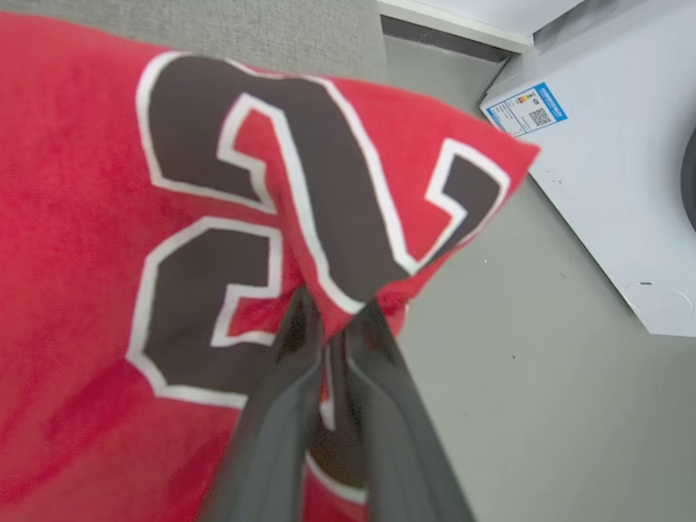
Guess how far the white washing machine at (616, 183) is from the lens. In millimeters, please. The camera is 599 mm from the white washing machine at (616, 183).
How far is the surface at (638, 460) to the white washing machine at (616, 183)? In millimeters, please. roughly 395 mm
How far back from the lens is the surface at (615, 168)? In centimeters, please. The camera is 58.8 cm from the surface at (615, 168).
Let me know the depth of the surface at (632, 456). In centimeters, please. Looks like 63.6 cm.
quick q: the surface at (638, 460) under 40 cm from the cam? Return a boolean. False
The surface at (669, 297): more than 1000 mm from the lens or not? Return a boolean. False
